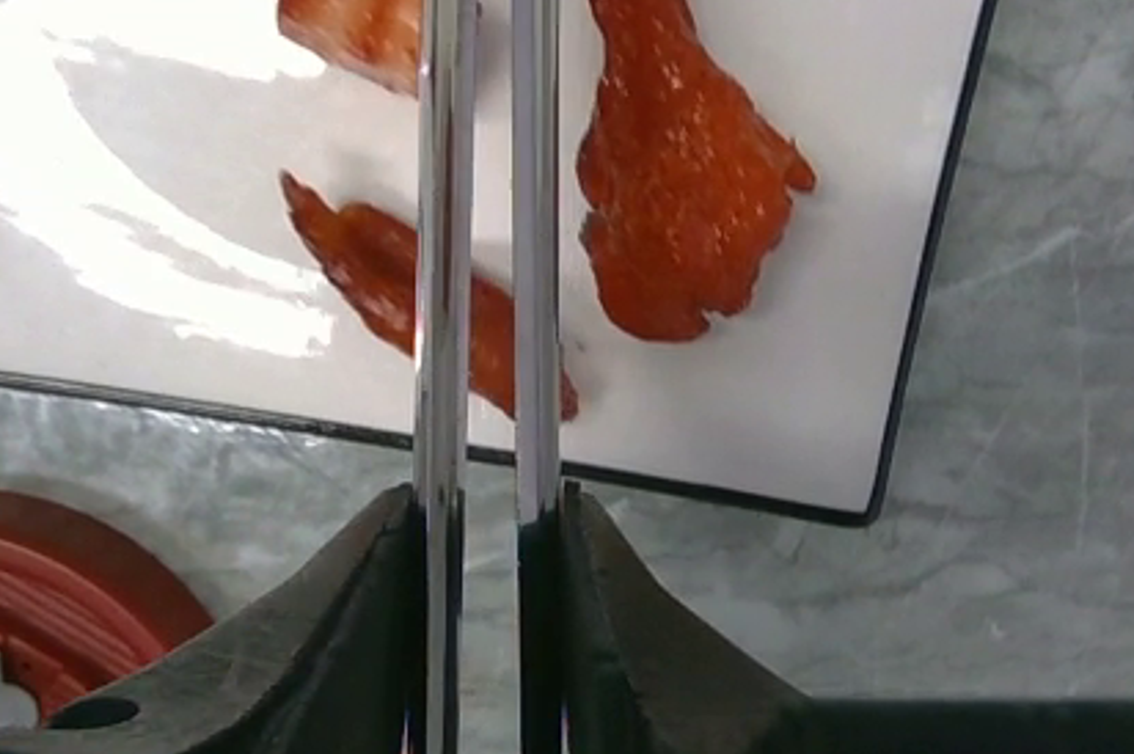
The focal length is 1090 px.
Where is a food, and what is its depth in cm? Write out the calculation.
Location: (689, 180)
Opposite edges: (592, 11), (742, 305)
Apparent size = sqrt((742 - 592)^2 + (305 - 11)^2) = 330 px
Physical size: about 5.7 cm
Depth = focal length * physical size / apparent size = 1090 * 5.7 / 330 = 18.8 cm
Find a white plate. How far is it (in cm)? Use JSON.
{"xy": [42, 100], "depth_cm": 19.6}
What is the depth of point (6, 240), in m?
0.199
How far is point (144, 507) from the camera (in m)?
0.231
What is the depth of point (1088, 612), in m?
0.235
